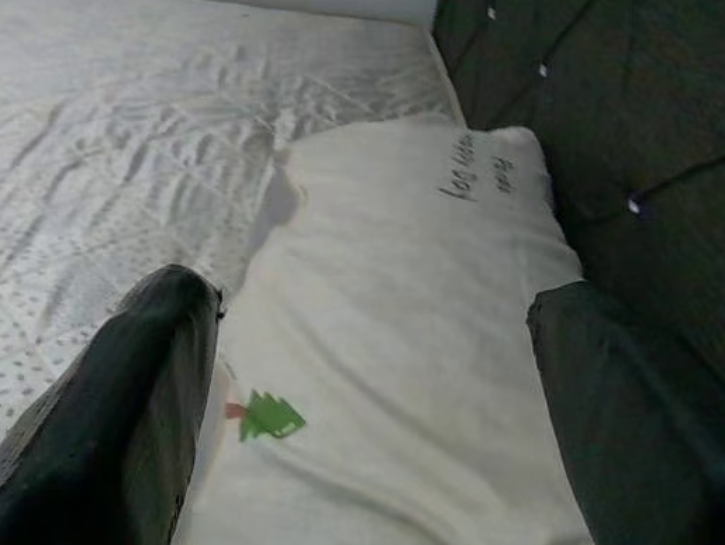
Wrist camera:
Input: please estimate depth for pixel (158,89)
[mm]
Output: about 937 millimetres
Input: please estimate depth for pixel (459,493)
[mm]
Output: about 299 millimetres
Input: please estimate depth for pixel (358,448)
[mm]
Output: about 324 millimetres
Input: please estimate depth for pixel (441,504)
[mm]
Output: about 296 millimetres
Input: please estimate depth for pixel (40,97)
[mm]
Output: about 858 millimetres
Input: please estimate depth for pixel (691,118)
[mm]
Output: about 448 millimetres
